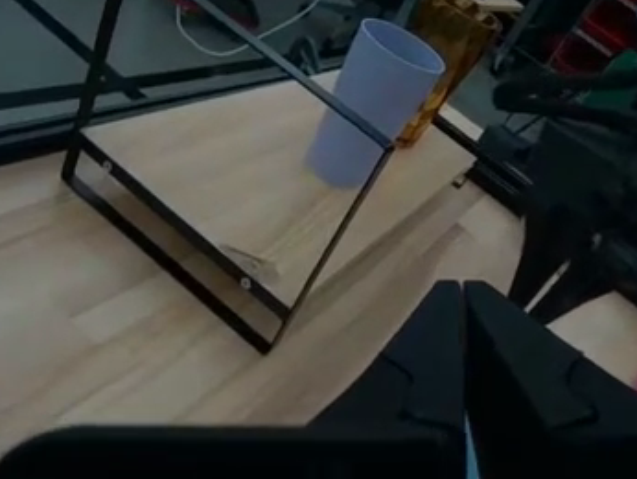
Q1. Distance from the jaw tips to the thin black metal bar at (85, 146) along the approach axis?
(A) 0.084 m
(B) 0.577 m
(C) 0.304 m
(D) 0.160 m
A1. (C)

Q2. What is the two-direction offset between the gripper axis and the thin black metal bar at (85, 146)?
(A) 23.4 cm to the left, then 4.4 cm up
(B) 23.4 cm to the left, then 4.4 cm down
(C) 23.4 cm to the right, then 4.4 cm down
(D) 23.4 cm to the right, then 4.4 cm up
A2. (B)

